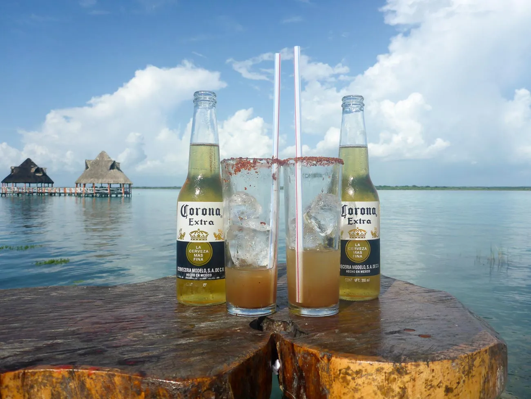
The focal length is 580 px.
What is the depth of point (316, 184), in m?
0.604
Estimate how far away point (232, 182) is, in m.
0.613
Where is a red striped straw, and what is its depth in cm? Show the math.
Position in the image: (297, 182)
Edges: (297, 46), (299, 301)
Apparent span = sqrt((299 - 297)**2 + (301 - 46)**2) = 255 px
Actual span ~ 26.6 cm
Distance from the camera = focal length * actual span / apparent span = 580 * 26.6 / 255 = 60.5 cm
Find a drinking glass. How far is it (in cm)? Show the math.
Position in the image: (250, 234)
Edges: (249, 158), (251, 315)
Apparent span = sqrt((251 - 249)**2 + (315 - 158)**2) = 157 px
Actual span ~ 16.6 cm
Distance from the camera = focal length * actual span / apparent span = 580 * 16.6 / 157 = 61.3 cm
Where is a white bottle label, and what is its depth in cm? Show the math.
Position in the image: (359, 240)
Edges: (359, 282), (360, 201)
Apparent span = sqrt((360 - 359)**2 + (282 - 201)**2) = 81 px
Actual span ~ 9.5 cm
Distance from the camera = focal length * actual span / apparent span = 580 * 9.5 / 81 = 68.0 cm
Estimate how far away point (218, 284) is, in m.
0.671
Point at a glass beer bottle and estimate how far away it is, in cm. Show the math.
Position in the image: (201, 214)
Edges: (199, 305), (204, 92)
Apparent span = sqrt((204 - 199)**2 + (305 - 92)**2) = 213 px
Actual span ~ 24.3 cm
Distance from the camera = focal length * actual span / apparent span = 580 * 24.3 / 213 = 66.2 cm
